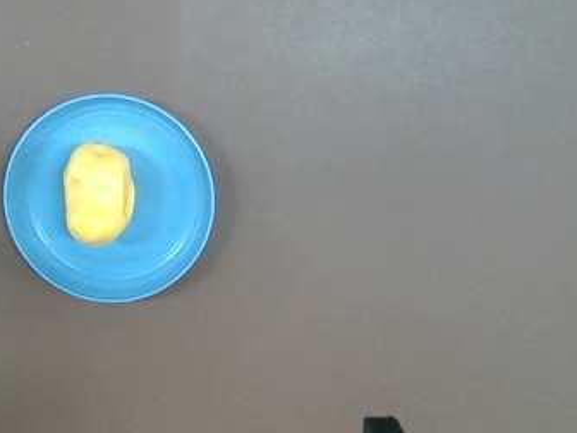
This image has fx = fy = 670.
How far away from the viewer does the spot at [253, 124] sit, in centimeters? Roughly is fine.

The depth is 63 centimeters.

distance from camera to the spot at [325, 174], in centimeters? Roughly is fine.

Its depth is about 65 centimeters.

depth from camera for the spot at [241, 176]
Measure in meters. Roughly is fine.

Approximately 0.64 meters.

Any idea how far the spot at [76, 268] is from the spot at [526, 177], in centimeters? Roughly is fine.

Best guess: 44 centimeters.

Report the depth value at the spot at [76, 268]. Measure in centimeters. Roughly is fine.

Approximately 63 centimeters.

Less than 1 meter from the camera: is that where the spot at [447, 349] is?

Yep.

